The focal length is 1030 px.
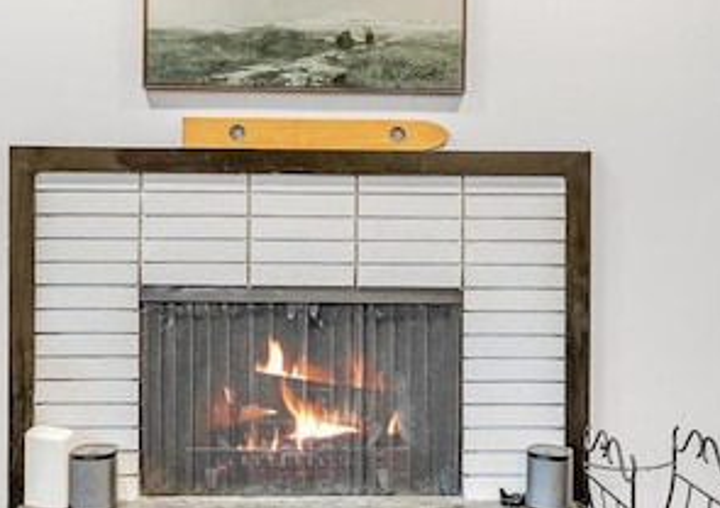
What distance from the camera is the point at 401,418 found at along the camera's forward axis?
307 centimetres

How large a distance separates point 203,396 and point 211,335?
0.59 feet

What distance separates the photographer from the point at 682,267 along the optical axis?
3.12 m

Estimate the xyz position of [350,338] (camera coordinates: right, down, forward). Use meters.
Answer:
(-0.03, 0.25, 3.06)

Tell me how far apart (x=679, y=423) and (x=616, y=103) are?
3.20ft

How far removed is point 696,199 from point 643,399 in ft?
2.03

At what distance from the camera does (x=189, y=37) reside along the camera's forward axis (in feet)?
9.83

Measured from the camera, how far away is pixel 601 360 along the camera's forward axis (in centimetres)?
312

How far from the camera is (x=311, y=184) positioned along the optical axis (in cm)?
308

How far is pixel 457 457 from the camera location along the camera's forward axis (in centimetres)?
307

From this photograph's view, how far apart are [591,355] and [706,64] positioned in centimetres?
93

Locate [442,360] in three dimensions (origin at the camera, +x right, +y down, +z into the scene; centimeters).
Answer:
(25, 32, 308)

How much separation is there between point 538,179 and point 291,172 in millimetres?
734

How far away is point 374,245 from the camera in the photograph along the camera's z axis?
3.09 m

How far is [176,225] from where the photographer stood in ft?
9.98

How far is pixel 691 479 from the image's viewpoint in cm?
314

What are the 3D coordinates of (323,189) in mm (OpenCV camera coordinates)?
(-111, -193, 3081)

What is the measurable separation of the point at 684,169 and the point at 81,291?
183cm
